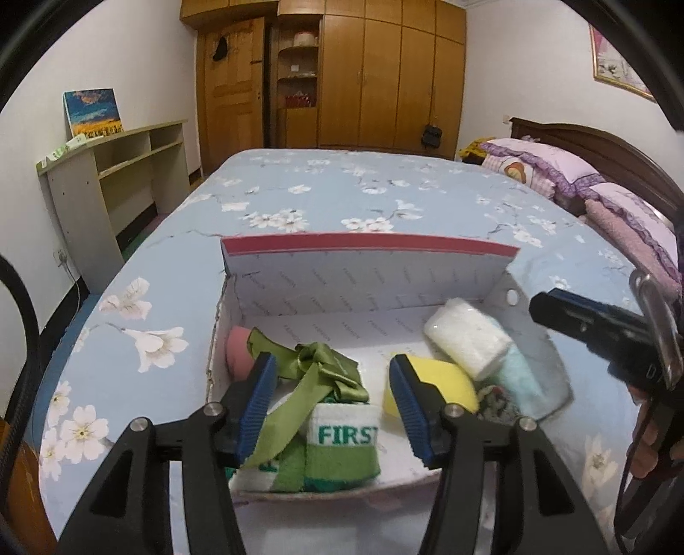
The point at 278,136 sits 259 cm from the camera.
The photo places the point at 508,198 at a depth of 74 cm.
The point at 372,513 lies at roughly 13 cm from the camera.
In the real scene, the point at 299,434 and the point at 195,92 are separated by 354 cm, point to point.
The camera is separated from the point at 299,434 by 14 cm.
Between the point at 476,408 and the point at 125,364, the one that lies farther from the camera is the point at 125,364.
